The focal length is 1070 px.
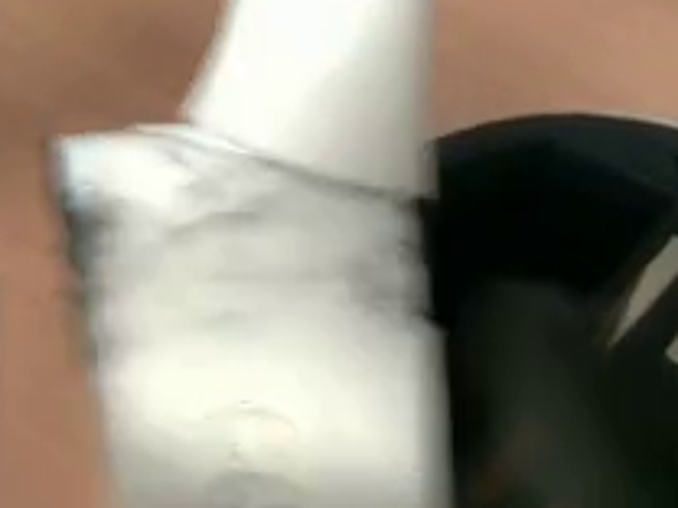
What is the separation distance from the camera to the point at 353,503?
11.1 cm

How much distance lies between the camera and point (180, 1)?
600 mm

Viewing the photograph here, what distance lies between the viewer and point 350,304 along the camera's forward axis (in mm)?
113

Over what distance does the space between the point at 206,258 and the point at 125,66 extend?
477 mm

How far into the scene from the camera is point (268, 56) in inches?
4.49

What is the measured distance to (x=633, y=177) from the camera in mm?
267

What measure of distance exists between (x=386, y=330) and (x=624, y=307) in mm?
149

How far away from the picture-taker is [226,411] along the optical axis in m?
0.110

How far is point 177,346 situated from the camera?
111mm

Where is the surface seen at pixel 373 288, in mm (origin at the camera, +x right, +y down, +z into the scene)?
(3, 4, 113)

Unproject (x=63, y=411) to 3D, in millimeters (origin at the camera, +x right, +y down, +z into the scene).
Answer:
(-116, 67, 435)

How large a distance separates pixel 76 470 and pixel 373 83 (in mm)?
338

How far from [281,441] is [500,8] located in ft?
1.697

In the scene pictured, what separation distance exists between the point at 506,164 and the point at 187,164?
164mm

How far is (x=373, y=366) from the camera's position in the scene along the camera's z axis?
0.112m

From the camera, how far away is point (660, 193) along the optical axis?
0.876ft

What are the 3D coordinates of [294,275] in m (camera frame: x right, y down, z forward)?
(-0.005, 0.002, 0.113)
